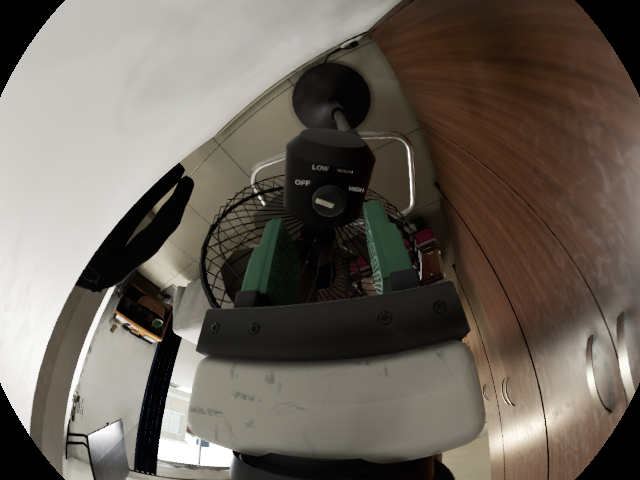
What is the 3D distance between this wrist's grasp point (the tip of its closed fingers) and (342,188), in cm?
5.3

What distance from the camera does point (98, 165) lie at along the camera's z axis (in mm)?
115

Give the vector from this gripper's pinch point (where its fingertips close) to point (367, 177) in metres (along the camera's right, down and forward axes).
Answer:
(0.036, -0.050, 0.043)

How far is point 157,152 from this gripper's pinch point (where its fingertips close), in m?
0.370

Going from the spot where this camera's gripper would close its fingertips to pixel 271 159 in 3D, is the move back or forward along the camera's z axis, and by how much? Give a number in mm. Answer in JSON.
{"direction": "forward", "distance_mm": 197}

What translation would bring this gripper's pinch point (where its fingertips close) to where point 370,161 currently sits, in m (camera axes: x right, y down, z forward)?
(0.037, -0.062, 0.035)

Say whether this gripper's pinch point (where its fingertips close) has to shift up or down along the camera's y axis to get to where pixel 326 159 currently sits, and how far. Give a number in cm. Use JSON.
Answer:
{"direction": "up", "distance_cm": 5.7}

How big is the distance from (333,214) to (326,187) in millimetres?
23

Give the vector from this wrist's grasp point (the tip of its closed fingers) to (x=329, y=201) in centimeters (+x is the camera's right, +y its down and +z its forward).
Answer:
(0.2, -2.4, 2.1)

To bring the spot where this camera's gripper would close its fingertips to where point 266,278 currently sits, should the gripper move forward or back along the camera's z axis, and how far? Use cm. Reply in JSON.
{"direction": "back", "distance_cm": 4.0}

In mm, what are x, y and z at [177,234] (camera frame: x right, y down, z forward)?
(-1059, -41, 1323)

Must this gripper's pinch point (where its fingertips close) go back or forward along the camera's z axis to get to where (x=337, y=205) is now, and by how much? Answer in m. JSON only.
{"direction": "forward", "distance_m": 0.023}

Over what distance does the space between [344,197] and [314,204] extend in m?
0.023

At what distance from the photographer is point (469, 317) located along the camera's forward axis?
1.372 m

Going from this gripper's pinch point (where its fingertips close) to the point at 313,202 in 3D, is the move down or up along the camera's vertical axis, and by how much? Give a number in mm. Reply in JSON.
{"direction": "up", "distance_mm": 24}

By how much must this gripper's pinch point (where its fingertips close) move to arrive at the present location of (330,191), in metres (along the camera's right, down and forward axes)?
(0.002, -0.030, 0.015)

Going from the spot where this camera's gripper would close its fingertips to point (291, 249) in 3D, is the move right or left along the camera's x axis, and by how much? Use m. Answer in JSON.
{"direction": "left", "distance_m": 0.023}

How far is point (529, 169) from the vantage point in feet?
0.724

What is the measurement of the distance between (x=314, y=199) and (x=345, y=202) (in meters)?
0.023

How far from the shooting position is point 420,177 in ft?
3.350
